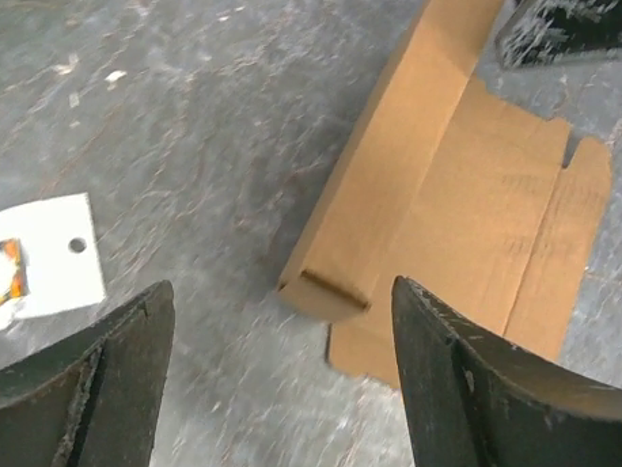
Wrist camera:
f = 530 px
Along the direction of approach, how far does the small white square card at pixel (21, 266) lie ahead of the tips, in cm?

5.4

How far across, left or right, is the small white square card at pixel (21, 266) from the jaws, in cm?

left by 11.3

